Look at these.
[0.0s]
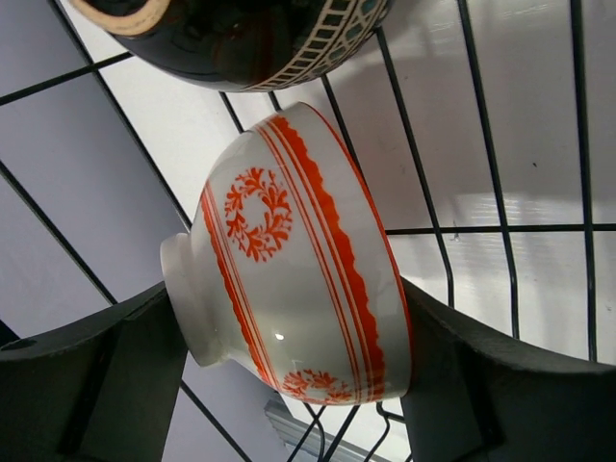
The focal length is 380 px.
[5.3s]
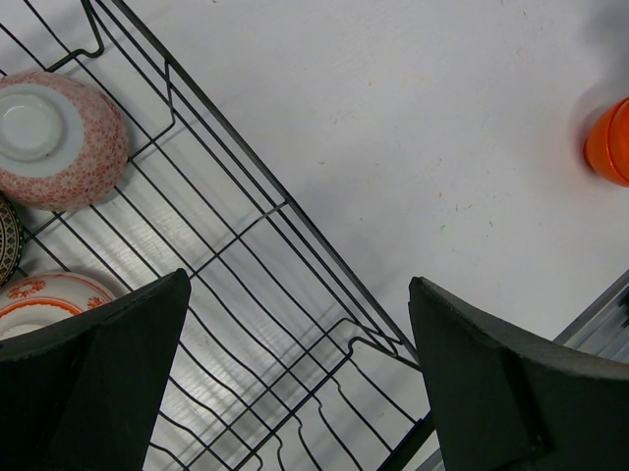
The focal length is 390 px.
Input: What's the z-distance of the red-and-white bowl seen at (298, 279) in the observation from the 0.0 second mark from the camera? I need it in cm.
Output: 8.7 cm
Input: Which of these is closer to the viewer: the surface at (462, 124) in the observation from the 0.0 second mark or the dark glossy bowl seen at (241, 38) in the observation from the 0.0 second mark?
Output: The dark glossy bowl seen at (241, 38) in the observation from the 0.0 second mark
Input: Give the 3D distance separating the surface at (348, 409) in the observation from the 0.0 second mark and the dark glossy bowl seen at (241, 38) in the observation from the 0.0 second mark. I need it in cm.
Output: 35.6 cm
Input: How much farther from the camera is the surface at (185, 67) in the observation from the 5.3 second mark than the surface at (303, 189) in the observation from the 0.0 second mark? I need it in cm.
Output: 29.3 cm
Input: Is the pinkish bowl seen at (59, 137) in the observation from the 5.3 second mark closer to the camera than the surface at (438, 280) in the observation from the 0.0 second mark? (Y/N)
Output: N
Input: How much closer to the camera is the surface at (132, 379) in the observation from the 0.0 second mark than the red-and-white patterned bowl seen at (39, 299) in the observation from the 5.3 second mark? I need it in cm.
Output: 20.0 cm
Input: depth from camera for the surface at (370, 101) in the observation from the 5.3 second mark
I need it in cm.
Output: 43.0 cm
